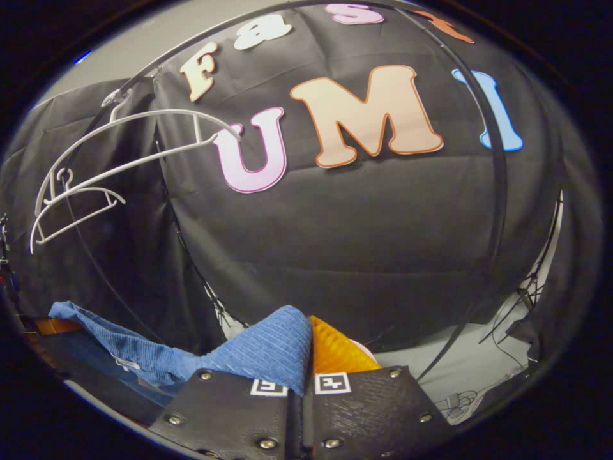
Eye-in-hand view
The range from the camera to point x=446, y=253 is 49 cm.
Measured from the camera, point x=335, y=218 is 59 cm away.
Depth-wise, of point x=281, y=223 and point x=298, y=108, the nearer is point x=298, y=108.
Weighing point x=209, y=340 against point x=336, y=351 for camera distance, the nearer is point x=336, y=351.
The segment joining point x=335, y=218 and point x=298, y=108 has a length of 39 cm.
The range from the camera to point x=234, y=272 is 83 cm.
